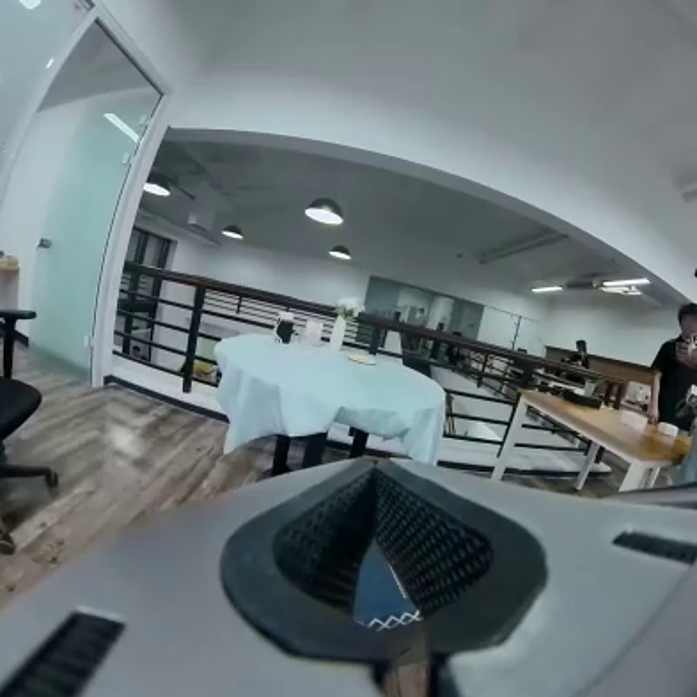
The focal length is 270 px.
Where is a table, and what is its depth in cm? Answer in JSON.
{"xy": [321, 385], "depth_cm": 81.7}
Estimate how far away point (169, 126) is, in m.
1.500
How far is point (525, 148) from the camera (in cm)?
180.2
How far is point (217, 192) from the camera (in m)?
4.258
